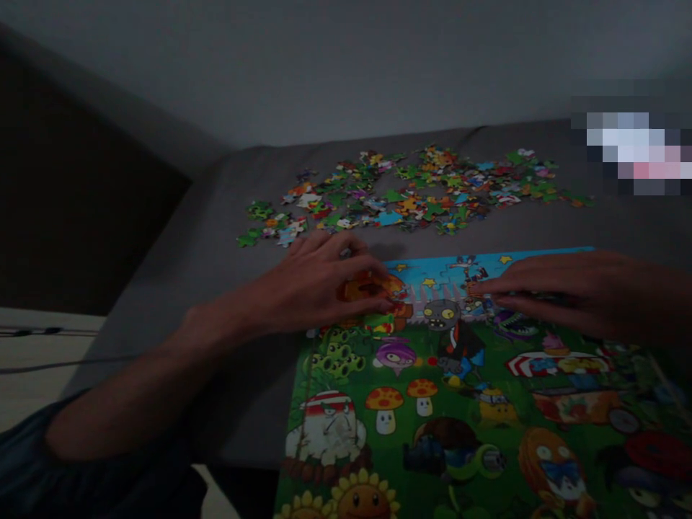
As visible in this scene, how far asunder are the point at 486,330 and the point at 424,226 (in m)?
0.161

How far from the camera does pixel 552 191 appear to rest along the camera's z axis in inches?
9.17

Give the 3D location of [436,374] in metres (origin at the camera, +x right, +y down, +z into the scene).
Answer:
(0.074, 0.126, 0.178)

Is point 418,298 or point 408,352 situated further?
point 418,298

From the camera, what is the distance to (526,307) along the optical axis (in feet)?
0.461

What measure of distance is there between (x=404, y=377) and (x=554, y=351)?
0.127 meters

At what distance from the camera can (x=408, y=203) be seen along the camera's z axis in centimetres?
28.6

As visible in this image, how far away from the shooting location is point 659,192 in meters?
0.197

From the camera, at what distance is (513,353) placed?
0.168m

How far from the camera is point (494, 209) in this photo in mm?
248

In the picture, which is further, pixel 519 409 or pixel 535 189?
pixel 535 189

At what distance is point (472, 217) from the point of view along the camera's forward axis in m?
0.251

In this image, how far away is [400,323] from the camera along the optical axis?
0.693 ft

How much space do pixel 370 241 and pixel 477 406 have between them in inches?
8.83

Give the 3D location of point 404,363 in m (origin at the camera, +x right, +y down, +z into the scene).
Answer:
(0.050, 0.119, 0.191)

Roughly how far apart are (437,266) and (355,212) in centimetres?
14.2

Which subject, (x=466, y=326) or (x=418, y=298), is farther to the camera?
(x=418, y=298)

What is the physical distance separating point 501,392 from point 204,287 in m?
0.295

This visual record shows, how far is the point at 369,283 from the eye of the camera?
0.246m

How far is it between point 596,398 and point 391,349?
0.156m

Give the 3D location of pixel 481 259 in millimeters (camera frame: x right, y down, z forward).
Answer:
(142, 0, 221)
